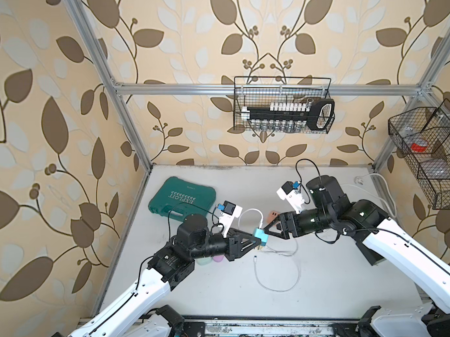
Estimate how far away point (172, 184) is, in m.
1.104
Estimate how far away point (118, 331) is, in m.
0.434
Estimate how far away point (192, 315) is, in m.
0.805
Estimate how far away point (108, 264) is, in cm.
94.5
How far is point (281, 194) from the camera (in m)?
0.649
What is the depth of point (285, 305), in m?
0.822
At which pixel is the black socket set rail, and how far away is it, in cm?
(261, 119), 86.9 cm
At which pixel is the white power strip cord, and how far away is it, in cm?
(358, 180), 113.1 cm
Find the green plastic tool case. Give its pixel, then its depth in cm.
(176, 199), 104.0 cm
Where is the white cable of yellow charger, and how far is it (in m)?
(297, 259), 0.916 m
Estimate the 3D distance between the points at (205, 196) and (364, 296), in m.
0.727
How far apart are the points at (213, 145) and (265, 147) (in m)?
0.255
